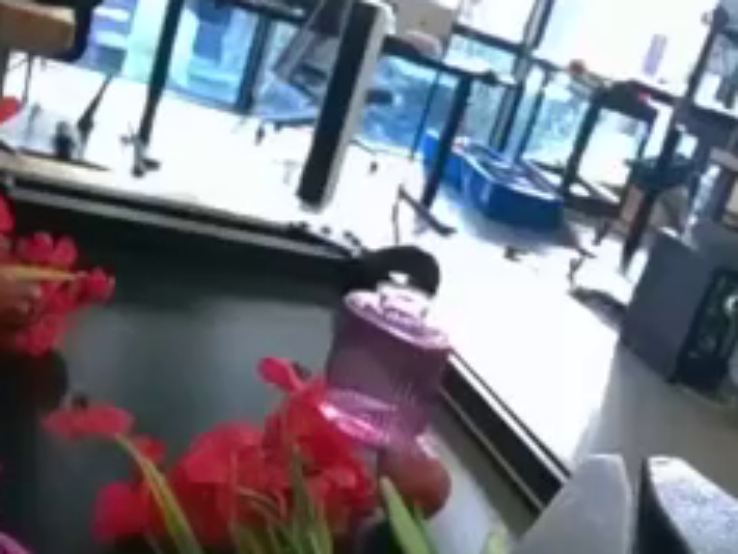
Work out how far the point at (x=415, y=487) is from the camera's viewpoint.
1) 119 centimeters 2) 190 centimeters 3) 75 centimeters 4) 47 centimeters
4
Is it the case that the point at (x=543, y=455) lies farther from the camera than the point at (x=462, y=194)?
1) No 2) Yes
1
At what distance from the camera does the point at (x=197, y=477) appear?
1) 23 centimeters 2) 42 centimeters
2
